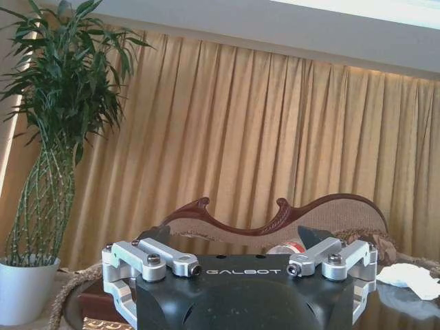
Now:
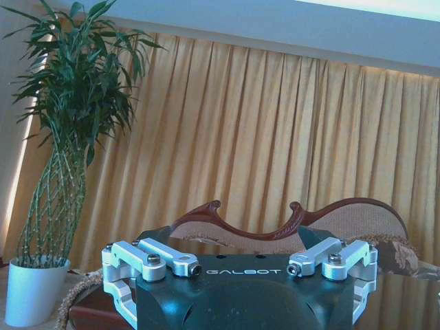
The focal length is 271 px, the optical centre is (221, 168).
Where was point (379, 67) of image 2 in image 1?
[362, 67]
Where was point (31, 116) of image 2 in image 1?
[18, 115]
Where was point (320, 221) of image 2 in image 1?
[306, 216]
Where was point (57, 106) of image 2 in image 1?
[45, 105]
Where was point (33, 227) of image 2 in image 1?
[22, 226]
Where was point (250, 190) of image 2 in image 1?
[238, 187]
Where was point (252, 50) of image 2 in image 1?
[240, 49]
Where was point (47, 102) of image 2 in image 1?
[35, 100]
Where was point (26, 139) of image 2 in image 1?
[12, 137]
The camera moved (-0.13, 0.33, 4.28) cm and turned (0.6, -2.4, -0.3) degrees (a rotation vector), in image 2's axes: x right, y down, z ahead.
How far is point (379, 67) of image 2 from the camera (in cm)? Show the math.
In image 1: (362, 67)
Lens distortion: small
Corrected for the turn = (362, 67) rotated by (-0.6, 2.4, 0.3) degrees = (377, 69)
Disparity in x = 377 - 379 = -2 px, too small to triangulate
Estimated depth: about 255.7 cm
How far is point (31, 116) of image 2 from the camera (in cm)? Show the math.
In image 1: (18, 115)
Lens distortion: small
Corrected for the turn = (18, 115) rotated by (-0.6, 2.4, 0.3) degrees = (36, 118)
Disparity in x = 36 - 31 = 5 px, too small to triangulate
Estimated depth: about 244.5 cm
